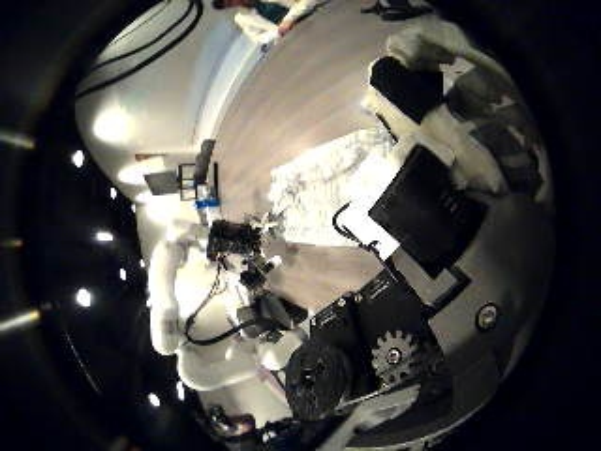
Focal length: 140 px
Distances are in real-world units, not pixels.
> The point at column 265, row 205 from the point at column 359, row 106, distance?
About 481 mm apart.
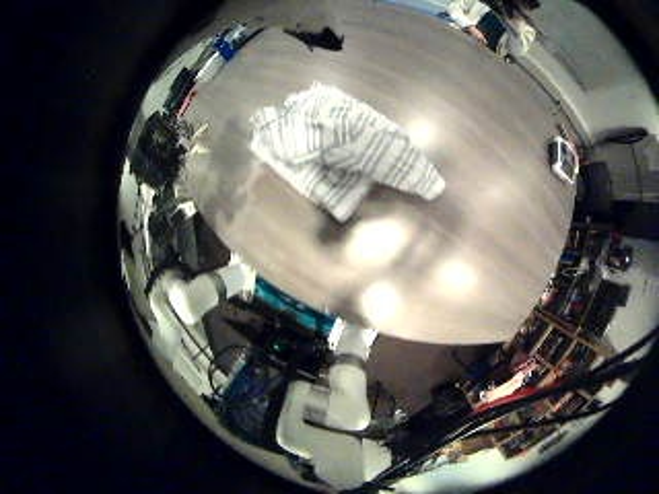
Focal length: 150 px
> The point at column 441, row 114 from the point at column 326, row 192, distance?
About 351 mm apart.
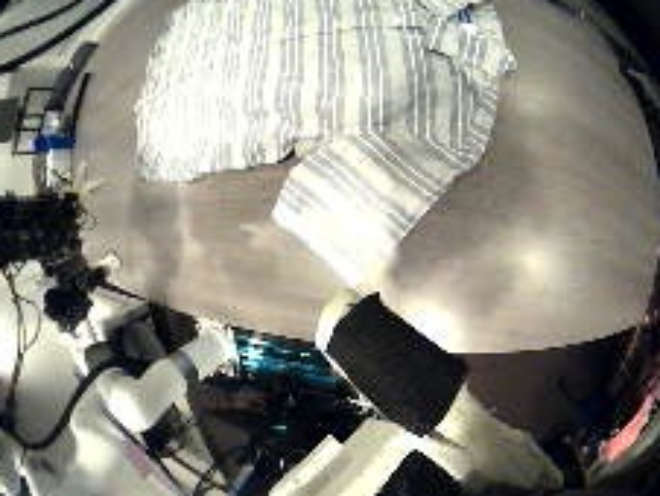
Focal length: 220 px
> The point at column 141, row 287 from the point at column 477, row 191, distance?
About 744 mm apart.
